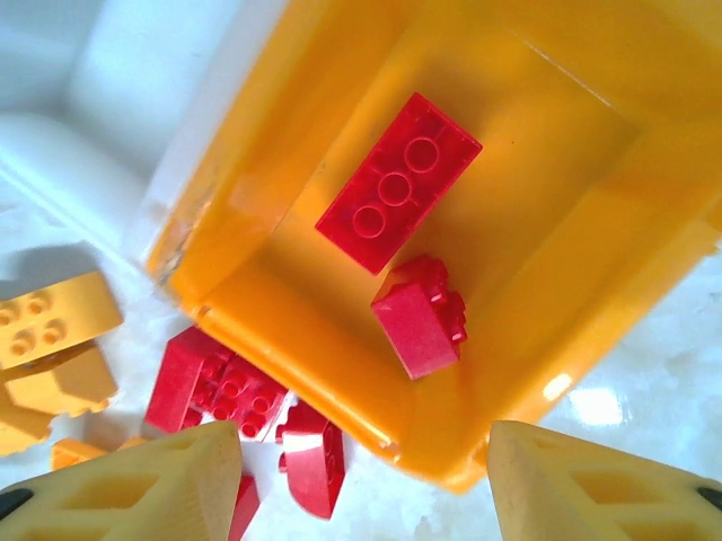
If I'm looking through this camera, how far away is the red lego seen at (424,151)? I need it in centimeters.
16.3cm.

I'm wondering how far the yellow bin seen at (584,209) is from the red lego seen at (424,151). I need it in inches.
2.6in.

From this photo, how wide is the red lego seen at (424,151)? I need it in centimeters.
3.1cm.

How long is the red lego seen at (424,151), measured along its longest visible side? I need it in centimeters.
6.3cm.

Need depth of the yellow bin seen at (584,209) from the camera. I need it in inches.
6.7in.

